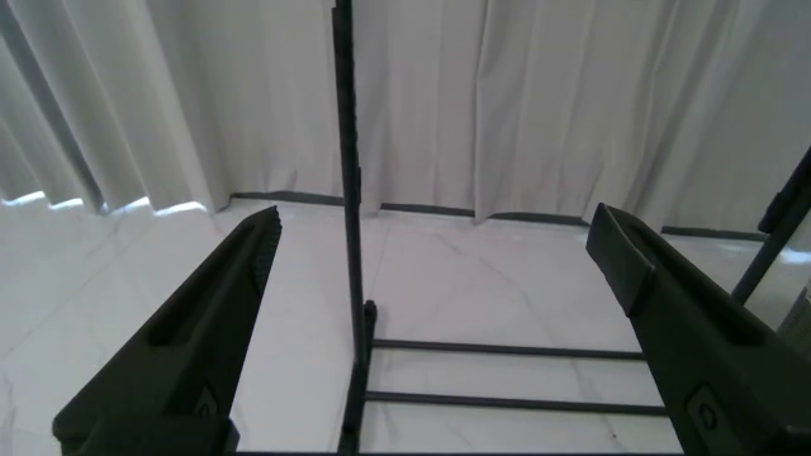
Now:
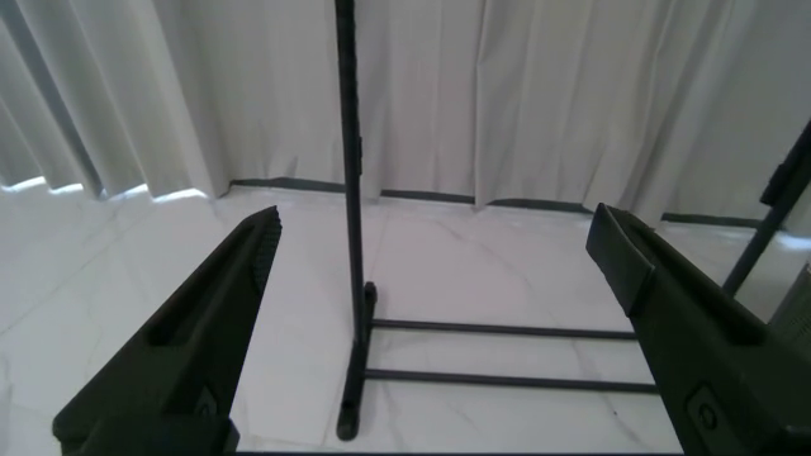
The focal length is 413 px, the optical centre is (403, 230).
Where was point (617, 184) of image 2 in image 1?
[618, 196]
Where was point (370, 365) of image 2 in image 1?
[370, 387]
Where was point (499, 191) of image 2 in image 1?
[499, 205]
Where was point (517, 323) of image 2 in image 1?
[517, 342]
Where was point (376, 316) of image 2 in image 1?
[377, 335]
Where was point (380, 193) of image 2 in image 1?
[380, 206]
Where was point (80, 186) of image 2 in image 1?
[80, 201]
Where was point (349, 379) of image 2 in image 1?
[349, 402]
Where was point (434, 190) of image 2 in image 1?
[434, 203]
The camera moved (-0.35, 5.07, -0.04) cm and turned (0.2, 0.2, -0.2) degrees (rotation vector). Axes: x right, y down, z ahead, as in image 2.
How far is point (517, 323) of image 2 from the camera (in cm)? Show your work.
In image 1: (517, 342)
Lens distortion: small
Without the rotation = (517, 342) rotated by (-0.2, -0.2, 0.2) degrees = (515, 344)
Parallax in y = 344 − 323 = 21 px
Pixels from centre = 344 − 230 = 114 px
Depth = (focal length × move down − pixels from centre × move ahead) / parallax = (413 × 5.07 − 114 × (-0.04)) / 21 = (2093.91 − (-4.56)) / 21 = 2098.47 / 21 = 99.9 cm
